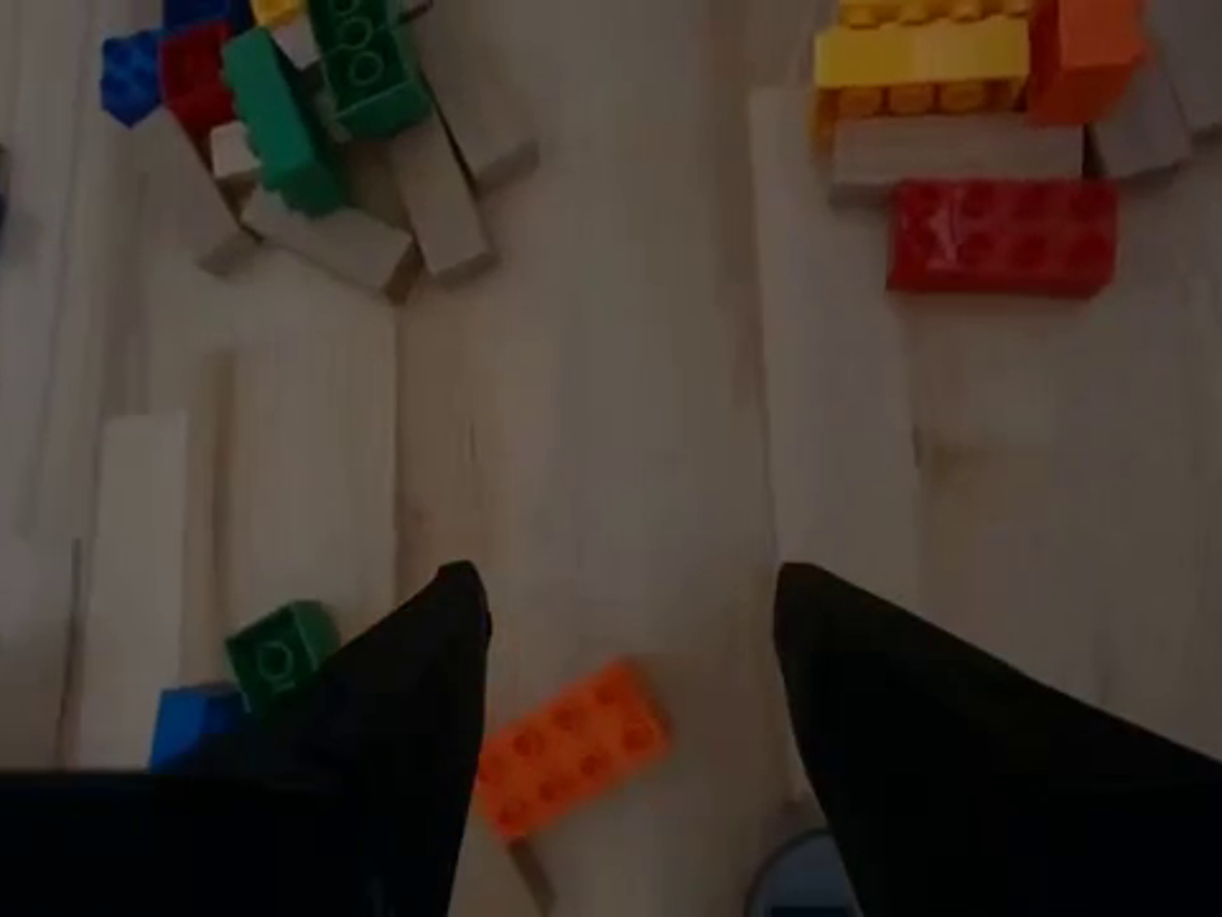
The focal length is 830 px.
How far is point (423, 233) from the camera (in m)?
0.312
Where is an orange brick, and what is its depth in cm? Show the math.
Position in the image: (591, 739)
Edges: (540, 708), (592, 799)
Span in pixels = √((592 − 540)² + (799 − 708)²) = 105 px
True span ≈ 3.3 cm
Distance = focal length × true span ÷ span in pixels = 830 × 3.3 ÷ 105 = 26.1 cm
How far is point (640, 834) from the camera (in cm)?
27.5
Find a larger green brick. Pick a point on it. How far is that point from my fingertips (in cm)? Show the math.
Where the fingertips would meet: pixel (642, 610), depth ≈ 11.0 cm
Larger green brick: pixel (370, 59), depth ≈ 30.3 cm
Forward = object depth − fingertip depth = 30.3 − 11.0 = 19.3 cm
Right of the fingertips ≈ -8.2 cm
Down from the fingertips ≈ -16.9 cm
Distance = √(forward² + right² + down²) = √(19.3² + (-8.2)² + (-16.9)²) = 26.9 cm
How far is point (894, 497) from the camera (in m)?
0.273
